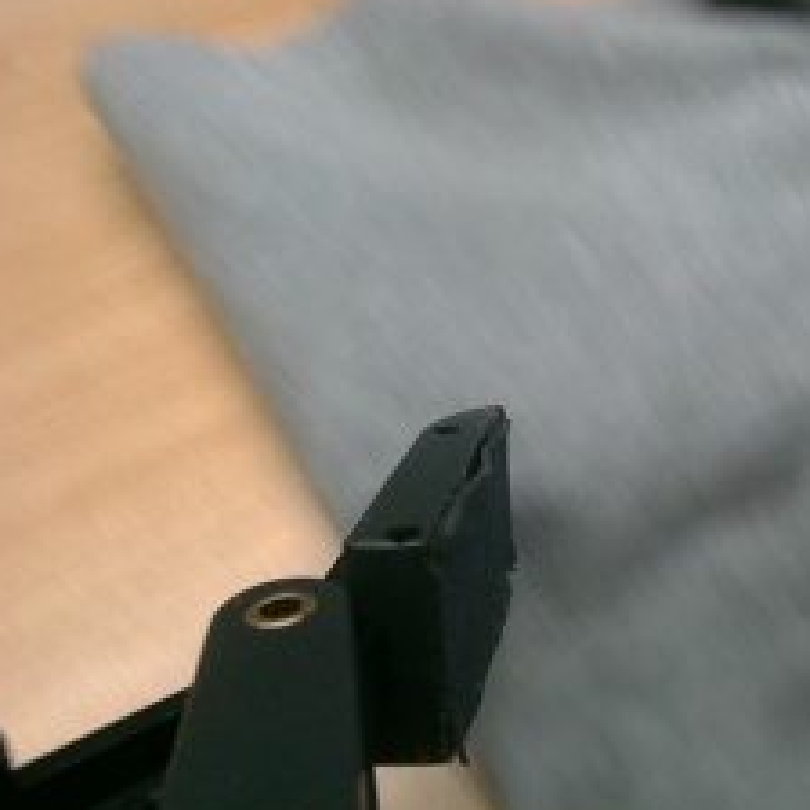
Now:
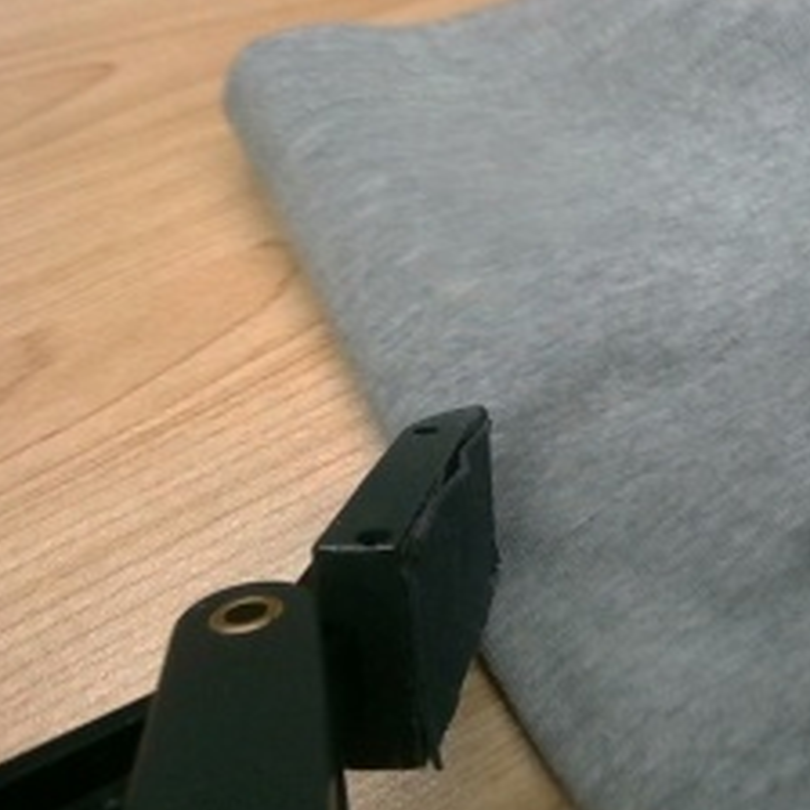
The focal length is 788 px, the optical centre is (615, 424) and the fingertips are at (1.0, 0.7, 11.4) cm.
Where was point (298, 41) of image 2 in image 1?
[139, 56]
